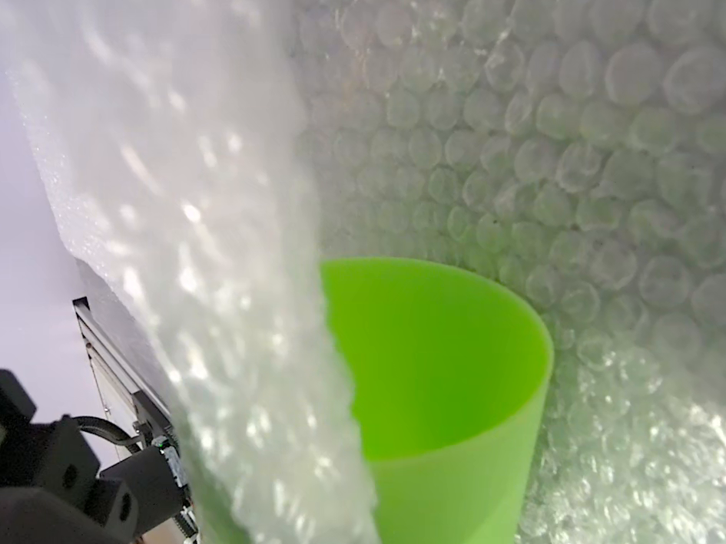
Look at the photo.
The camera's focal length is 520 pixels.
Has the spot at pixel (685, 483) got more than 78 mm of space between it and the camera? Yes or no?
Yes

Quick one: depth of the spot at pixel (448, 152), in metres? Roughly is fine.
About 0.14 m

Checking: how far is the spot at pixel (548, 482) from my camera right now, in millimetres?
About 144 mm

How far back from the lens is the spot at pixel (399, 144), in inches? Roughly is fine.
About 6 in

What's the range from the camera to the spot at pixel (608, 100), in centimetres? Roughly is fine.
About 11 cm

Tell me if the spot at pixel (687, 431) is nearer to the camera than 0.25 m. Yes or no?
Yes

